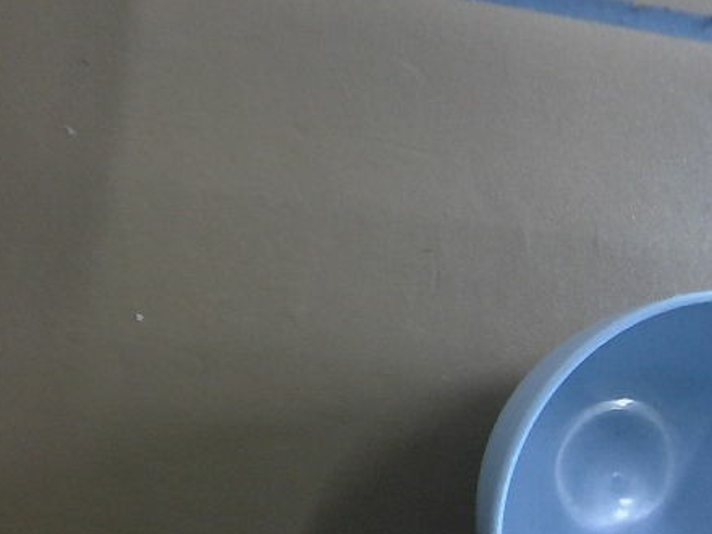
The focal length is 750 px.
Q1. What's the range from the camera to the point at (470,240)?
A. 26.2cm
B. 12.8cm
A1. A

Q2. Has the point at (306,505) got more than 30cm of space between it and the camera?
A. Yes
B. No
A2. B

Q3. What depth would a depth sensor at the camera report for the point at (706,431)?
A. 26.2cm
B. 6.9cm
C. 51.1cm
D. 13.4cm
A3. A

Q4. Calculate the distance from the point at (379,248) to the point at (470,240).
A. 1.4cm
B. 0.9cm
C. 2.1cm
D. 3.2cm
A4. D

